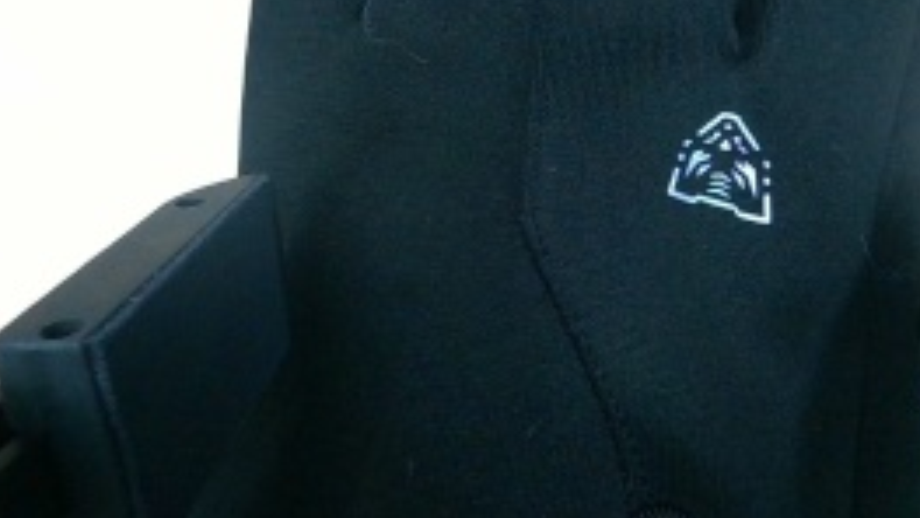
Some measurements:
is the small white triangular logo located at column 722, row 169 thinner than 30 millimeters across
Yes.
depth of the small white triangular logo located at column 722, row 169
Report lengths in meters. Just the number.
0.105
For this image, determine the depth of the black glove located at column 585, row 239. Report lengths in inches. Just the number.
4.0
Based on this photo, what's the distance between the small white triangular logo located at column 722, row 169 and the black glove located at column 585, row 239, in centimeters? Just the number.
2.1
